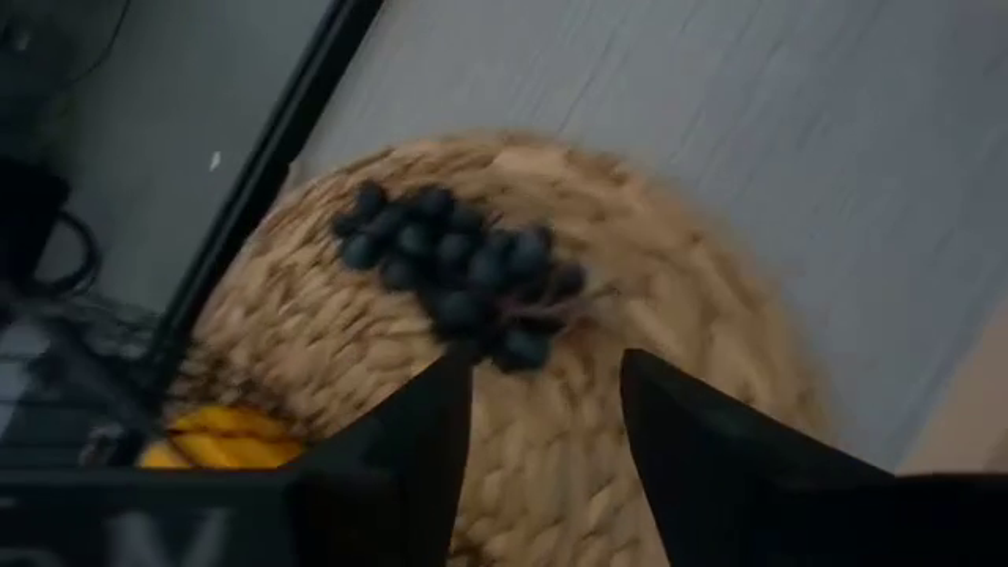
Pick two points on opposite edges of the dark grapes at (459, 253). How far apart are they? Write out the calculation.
Physical span ≈ 5.7 cm
Opposite edges: (432, 324), (477, 208)
Span in pixels = sqrt((477 - 432)^2 + (324 - 208)^2) = 124 px
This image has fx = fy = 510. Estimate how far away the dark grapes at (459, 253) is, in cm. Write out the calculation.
Depth = focal length * physical span / span in pixels = 510 * 5.7 / 124 = 23.4 cm
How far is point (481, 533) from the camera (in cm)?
24.0
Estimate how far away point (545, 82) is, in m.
0.282
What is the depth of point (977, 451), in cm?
19.0
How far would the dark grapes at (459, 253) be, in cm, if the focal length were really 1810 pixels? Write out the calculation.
Depth = focal length * physical span / span in pixels = 1810 * 5.7 / 124 = 83.2 cm
